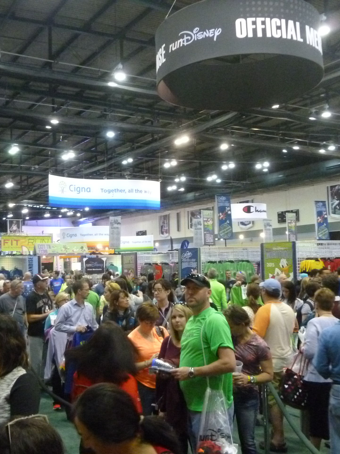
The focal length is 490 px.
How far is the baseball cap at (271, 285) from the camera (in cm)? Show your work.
Edge pixels: (259, 284), (281, 289)
Real size ≈ 23.8 cm
Size in pixels = sqrt((281 - 259)^2 + (289 - 284)^2) = 23 px
Depth = focal length * real size / size in pixels = 490 * 23.8 / 23 = 507.0 cm
